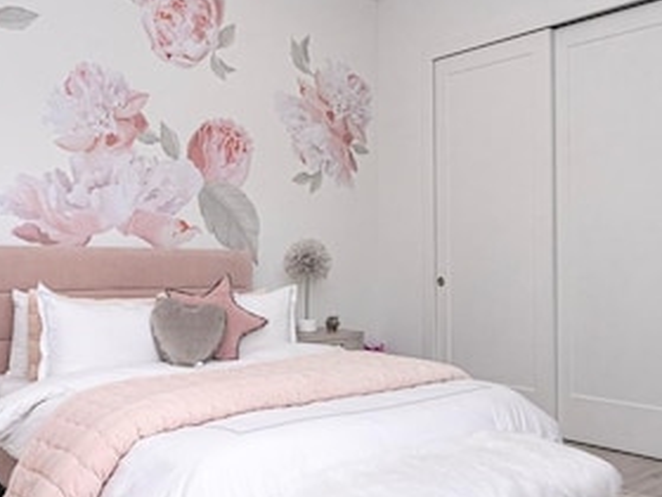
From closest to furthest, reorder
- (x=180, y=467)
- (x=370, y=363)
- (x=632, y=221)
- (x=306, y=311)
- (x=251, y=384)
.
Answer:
(x=180, y=467), (x=251, y=384), (x=370, y=363), (x=632, y=221), (x=306, y=311)

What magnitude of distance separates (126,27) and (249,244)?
4.92 ft

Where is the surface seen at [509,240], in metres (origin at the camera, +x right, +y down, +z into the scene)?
(1.13, -0.05, 4.61)

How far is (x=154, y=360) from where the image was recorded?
10.9 feet

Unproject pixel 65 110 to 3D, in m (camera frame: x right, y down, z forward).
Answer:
(-1.43, -0.74, 3.84)

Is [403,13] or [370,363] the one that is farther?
[403,13]

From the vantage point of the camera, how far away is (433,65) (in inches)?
199

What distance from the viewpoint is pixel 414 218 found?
515 centimetres

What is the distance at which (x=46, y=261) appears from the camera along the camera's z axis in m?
3.62

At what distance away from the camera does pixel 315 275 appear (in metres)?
4.89

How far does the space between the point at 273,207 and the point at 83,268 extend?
1.42m

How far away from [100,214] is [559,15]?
9.49 ft

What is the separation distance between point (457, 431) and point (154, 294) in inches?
81.9

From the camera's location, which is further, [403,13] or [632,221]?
[403,13]

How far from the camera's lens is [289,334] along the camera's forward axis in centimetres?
387

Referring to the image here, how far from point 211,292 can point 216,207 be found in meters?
0.86

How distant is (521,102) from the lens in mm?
4523

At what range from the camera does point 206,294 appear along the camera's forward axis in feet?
12.3

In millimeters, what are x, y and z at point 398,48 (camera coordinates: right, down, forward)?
(490, -1463, 5268)

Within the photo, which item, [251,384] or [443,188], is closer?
[251,384]

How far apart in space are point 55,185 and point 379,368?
206cm

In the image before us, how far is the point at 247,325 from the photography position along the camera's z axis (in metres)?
3.58

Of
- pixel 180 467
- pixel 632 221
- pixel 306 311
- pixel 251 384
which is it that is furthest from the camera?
pixel 306 311
